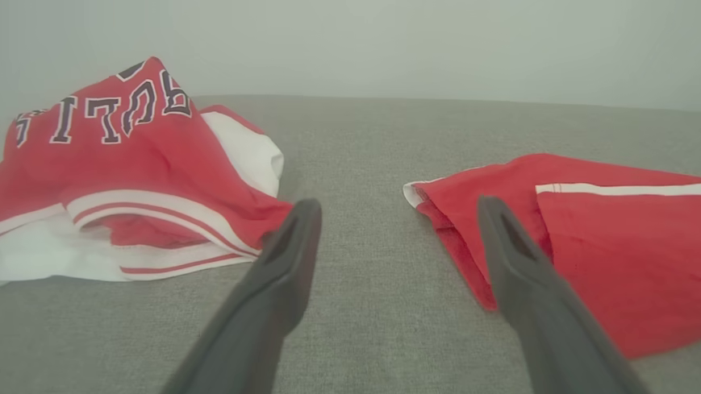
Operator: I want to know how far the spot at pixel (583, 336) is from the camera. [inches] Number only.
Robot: 2.4
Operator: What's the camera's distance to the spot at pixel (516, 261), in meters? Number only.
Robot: 0.078
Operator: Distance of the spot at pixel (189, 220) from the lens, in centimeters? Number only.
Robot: 28.1
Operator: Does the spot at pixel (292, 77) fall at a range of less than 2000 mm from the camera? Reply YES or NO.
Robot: YES.
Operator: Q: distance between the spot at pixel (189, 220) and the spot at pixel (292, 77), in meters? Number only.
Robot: 0.448
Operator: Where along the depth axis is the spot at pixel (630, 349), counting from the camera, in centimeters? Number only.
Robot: 21.1
